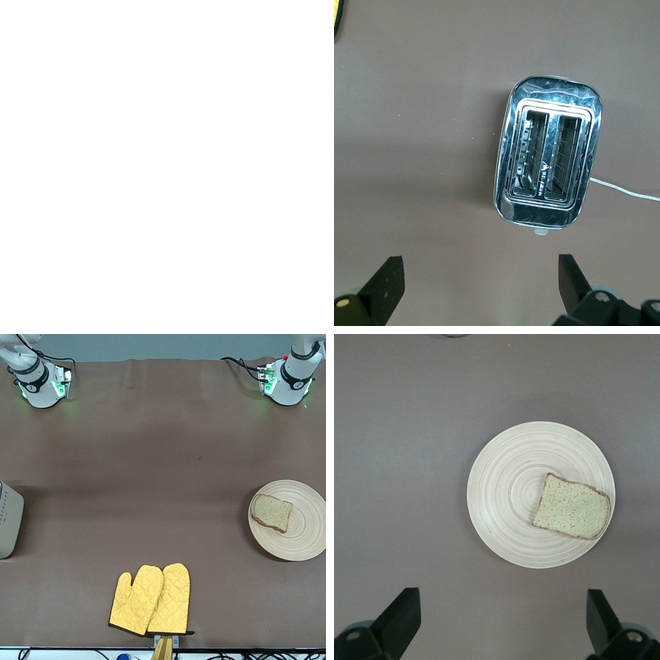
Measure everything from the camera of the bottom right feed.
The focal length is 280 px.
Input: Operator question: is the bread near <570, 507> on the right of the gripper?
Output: Yes
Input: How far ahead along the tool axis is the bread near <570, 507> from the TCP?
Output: 42.0 centimeters
